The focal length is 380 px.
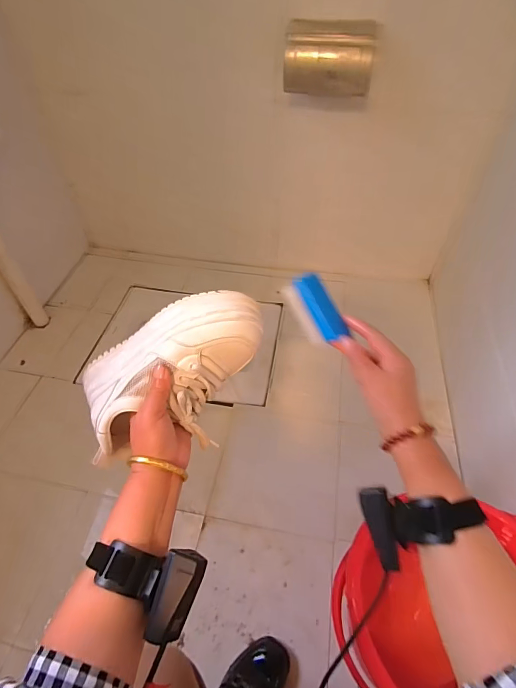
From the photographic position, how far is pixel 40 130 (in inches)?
45.31

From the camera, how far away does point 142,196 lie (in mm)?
1494

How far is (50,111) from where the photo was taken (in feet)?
3.774

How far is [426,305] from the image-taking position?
147.8cm

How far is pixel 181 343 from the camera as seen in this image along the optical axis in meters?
0.414

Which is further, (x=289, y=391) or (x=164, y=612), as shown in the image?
(x=289, y=391)

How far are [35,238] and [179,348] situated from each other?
1.153 meters

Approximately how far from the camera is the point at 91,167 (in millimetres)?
1329

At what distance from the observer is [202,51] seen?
131.2cm

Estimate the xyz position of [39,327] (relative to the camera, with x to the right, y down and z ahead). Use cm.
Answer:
(-74.7, -5.7, 129.0)

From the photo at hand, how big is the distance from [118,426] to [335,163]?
1497mm

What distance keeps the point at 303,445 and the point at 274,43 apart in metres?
1.376

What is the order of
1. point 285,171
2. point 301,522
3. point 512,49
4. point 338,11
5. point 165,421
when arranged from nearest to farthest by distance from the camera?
point 165,421
point 301,522
point 512,49
point 338,11
point 285,171

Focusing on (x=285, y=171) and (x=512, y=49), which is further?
(x=285, y=171)

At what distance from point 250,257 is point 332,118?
0.643 m

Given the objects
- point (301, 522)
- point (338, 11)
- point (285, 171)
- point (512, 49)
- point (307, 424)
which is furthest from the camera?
point (285, 171)

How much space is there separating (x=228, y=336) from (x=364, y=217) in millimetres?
1351

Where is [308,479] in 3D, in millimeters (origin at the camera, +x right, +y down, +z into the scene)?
(124, 332, 922)

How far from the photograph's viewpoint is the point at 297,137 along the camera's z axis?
5.041 ft

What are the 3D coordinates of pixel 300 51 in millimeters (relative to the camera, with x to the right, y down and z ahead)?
(100, -691, 890)

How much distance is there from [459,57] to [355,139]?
1.310 ft

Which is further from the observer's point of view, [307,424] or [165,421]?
[307,424]

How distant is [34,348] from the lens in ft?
4.111
